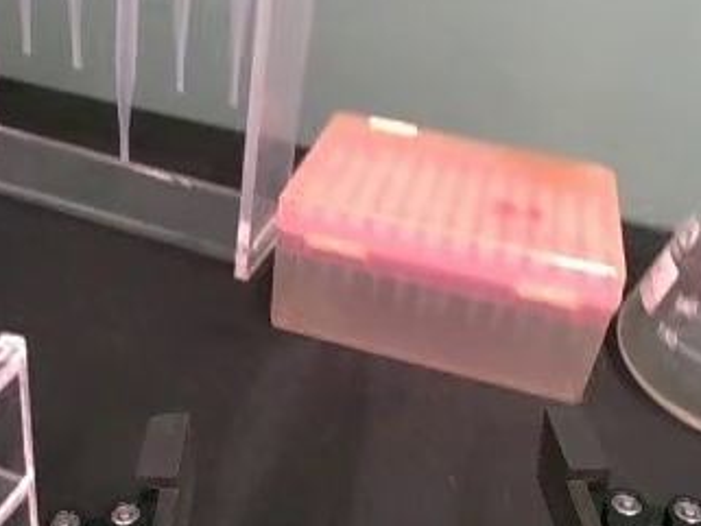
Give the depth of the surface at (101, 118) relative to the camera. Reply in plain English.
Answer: The surface at (101, 118) sits 44.5 cm from the camera.
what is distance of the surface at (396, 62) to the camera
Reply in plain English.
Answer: The distance between the lens and the surface at (396, 62) is 73.5 cm.
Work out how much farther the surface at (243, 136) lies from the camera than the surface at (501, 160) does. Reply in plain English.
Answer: The distance from the camera to the surface at (243, 136) minus the distance to the surface at (501, 160) comes out to 11.5 cm.
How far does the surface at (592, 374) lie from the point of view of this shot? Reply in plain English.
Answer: The distance between the lens and the surface at (592, 374) is 32.1 cm.
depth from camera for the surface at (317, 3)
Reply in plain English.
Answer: Looking through the camera, the surface at (317, 3) is about 71.4 cm away.
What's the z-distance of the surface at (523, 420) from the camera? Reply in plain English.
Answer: The distance between the lens and the surface at (523, 420) is 29.7 cm.
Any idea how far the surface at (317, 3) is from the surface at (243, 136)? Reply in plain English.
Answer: As the crow flies, the surface at (317, 3) to the surface at (243, 136) is 30.6 cm.
